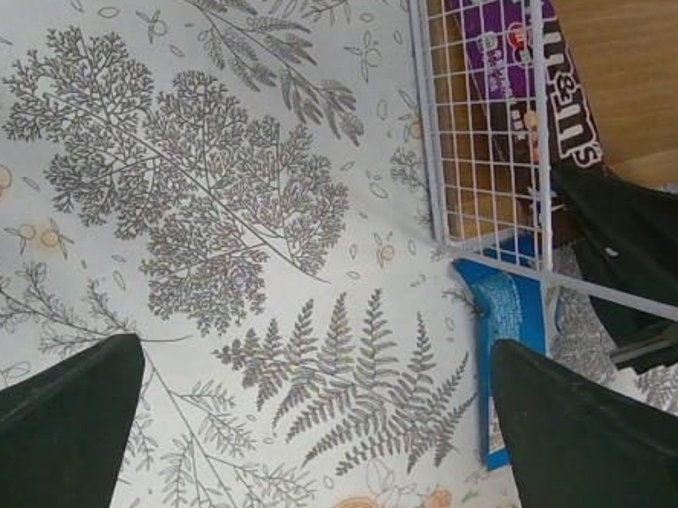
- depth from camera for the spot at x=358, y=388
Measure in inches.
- It's roughly 12.4 inches from the lens.
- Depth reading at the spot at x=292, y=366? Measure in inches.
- Maybe 11.8 inches.
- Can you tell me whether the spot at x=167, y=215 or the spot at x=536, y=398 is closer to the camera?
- I'd say the spot at x=536, y=398.
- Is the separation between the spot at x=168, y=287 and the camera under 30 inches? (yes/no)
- yes
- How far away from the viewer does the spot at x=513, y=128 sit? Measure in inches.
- The spot at x=513, y=128 sits about 10.1 inches away.
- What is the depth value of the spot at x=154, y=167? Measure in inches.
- 10.0 inches, roughly.
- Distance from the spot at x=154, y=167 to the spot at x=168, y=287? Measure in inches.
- Roughly 2.1 inches.
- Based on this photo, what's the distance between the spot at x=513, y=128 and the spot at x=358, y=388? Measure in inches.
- The distance is about 6.0 inches.
